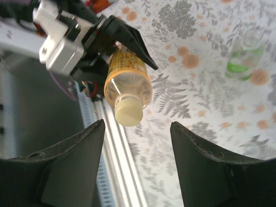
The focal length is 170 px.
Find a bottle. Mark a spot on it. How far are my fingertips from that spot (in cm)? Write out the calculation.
Where the fingertips would meet: pixel (136, 124), depth ~ 14.9 cm
Bottle: pixel (127, 77), depth ~ 21.3 cm
Ahead = object depth - fingertip depth = 21.3 - 14.9 = 6.4 cm
Right of the fingertips ~ -1.3 cm
Down from the fingertips ~ -5.0 cm
Total distance = sqrt(ahead**2 + right**2 + down**2) = sqrt(6.4**2 + (-1.3)**2 + (-5.0)**2) = 8.2 cm
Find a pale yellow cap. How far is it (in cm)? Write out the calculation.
Position in the image: (129, 110)
Edges: (128, 94), (128, 126)
Span in pixels = 126 - 94 = 32 px
True span ~ 3.8 cm
Depth = focal length * true span / span in pixels = 170 * 3.8 / 32 = 20.2 cm
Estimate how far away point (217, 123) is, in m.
0.425
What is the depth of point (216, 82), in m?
0.448
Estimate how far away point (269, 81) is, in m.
0.406
